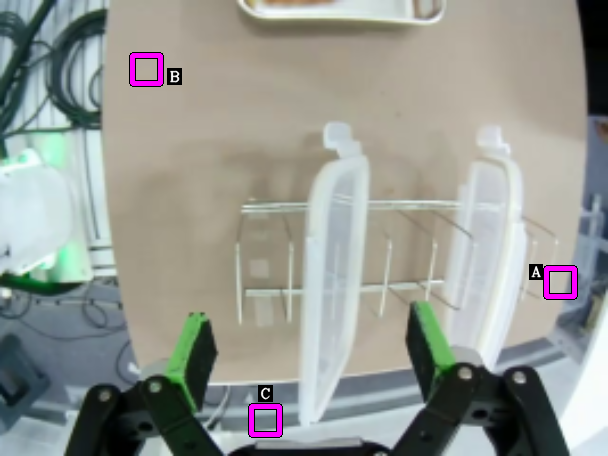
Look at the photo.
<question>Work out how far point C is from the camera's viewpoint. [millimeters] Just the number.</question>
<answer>1453</answer>
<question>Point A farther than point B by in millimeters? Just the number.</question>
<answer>129</answer>
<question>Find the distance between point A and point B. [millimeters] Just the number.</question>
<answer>590</answer>
